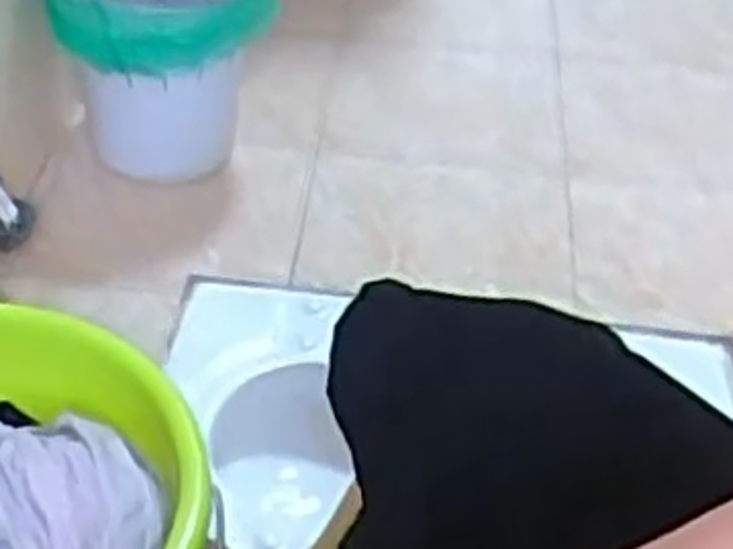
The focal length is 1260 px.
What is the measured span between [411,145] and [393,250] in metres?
0.14

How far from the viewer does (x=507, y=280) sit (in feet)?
5.05

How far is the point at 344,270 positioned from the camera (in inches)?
54.52

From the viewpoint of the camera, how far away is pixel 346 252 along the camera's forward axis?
1.41 metres

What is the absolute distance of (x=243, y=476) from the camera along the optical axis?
120.0cm

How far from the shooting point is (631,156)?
1.55m

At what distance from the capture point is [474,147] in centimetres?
155.0

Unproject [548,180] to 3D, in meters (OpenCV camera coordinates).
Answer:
(0.218, -0.116, 1.585)

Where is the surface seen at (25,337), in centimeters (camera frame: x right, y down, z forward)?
(-22.0, 4.1, 79.6)

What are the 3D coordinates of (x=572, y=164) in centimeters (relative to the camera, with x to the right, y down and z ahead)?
(23.3, -12.8, 148.8)

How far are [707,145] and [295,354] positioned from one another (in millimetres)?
629

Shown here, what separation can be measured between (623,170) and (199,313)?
555 mm

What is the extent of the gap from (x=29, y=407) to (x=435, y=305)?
0.34 m

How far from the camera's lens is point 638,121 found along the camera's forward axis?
1645mm

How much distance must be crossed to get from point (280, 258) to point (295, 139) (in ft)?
0.78

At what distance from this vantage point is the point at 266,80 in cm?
157.0

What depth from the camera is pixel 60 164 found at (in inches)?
53.84
